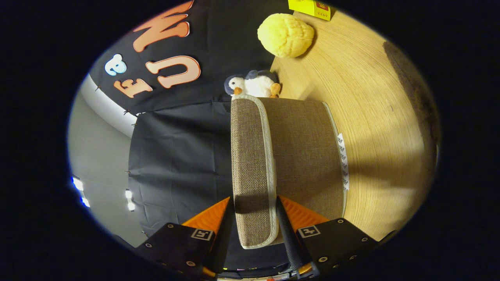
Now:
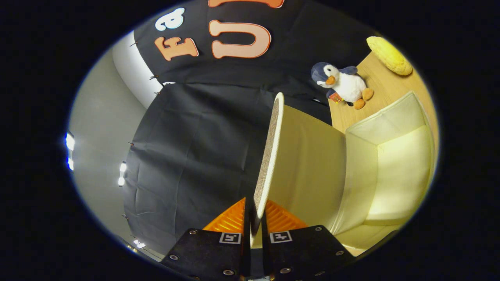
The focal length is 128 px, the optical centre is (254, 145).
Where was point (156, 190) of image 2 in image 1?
[158, 203]
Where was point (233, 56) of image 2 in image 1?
[178, 83]
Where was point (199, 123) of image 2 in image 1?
[172, 142]
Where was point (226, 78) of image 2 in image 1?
[183, 100]
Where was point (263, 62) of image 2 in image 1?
[204, 80]
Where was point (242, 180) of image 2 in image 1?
[216, 180]
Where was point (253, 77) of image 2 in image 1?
[202, 93]
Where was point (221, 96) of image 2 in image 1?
[183, 116]
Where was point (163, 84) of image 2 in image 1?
[136, 115]
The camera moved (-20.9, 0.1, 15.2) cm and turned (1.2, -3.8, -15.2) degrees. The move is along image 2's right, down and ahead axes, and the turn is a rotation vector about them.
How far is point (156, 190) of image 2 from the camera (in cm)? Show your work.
Match in image 1: (158, 203)
Lens distortion: too large to triangulate
Depth ≈ 63.7 cm
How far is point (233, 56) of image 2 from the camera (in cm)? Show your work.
Match in image 1: (178, 83)
Lens distortion: too large to triangulate
Depth ≈ 55.5 cm
